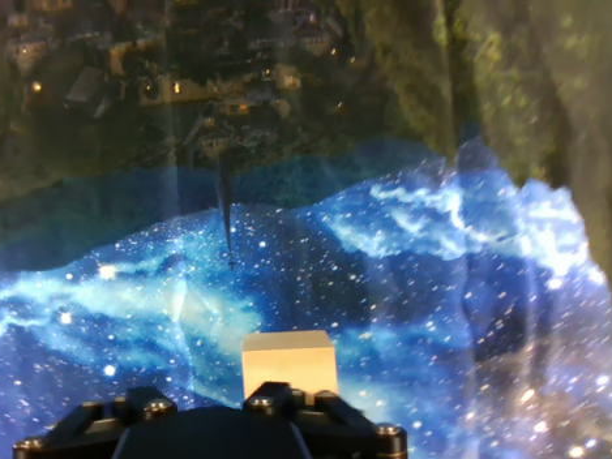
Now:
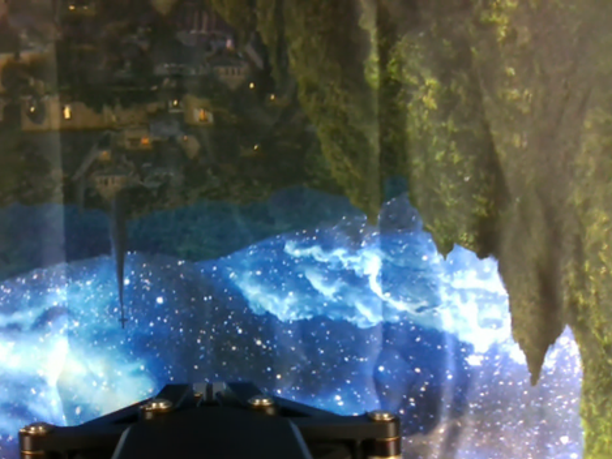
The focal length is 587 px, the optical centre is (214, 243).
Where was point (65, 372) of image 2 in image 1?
[186, 310]
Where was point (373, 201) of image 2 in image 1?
[450, 145]
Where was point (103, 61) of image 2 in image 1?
[205, 42]
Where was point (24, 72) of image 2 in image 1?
[140, 56]
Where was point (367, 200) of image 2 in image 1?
[444, 144]
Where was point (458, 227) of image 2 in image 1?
[530, 163]
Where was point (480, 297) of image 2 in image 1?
[556, 226]
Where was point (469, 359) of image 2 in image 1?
[549, 282]
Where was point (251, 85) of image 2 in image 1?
[333, 51]
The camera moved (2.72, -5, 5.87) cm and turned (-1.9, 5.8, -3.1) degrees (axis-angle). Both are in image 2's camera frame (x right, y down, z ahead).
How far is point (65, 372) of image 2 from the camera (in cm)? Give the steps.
Same point in image 1: (186, 310)
Lens distortion: small
Corrected for the turn = (186, 310) rotated by (1.9, -5.8, 3.1) degrees = (123, 288)
Parallax in y = 288 - 372 = -84 px
Pixels from centre = 288 - 243 = 45 px
Depth = (focal length * move down - pixels from centre * move ahead) / parallax = (587 * (-5) - 45 * 5.87) / (-84) = (-2935 - 264.15) / (-84) = -3199.15 / (-84) = 38.1 cm
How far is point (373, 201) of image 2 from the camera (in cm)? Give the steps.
Same point in image 1: (450, 145)
Lens distortion: small
Corrected for the turn = (450, 145) rotated by (1.9, -5.8, 3.1) degrees = (390, 140)
Parallax in y = 140 - 201 = -61 px
Pixels from centre = 140 - 243 = -103 px
Depth = (focal length * move down - pixels from centre * move ahead) / parallax = (587 * (-5) - (-103) * 5.87) / (-61) = (-2935 - (-604.61)) / (-61) = -2330.39 / (-61) = 38.2 cm
